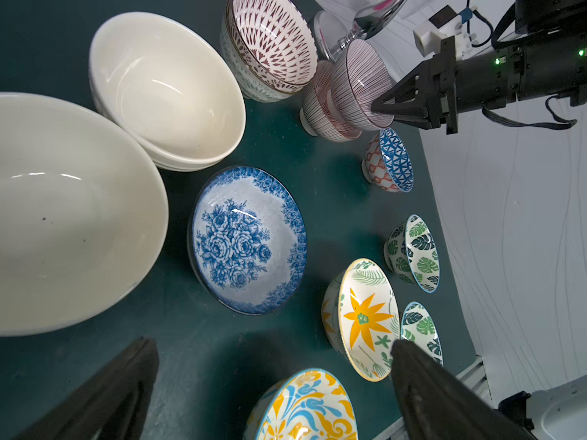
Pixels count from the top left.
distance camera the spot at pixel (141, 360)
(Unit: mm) That's 83 mm.
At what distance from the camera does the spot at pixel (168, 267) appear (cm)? About 20.0 cm.
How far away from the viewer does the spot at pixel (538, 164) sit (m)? Close to 0.606 m.
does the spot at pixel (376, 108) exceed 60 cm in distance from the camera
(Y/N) N
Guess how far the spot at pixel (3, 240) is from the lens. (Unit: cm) Depth: 13.3 cm.
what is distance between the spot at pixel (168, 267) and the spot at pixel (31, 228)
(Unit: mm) I'd say 89 mm.
